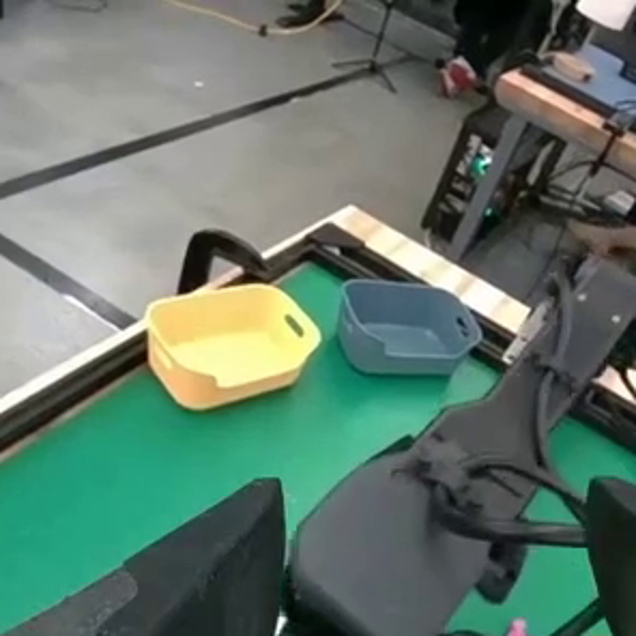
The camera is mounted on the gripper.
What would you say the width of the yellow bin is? approx. 16.9 cm
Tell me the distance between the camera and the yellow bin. approx. 73.0 cm
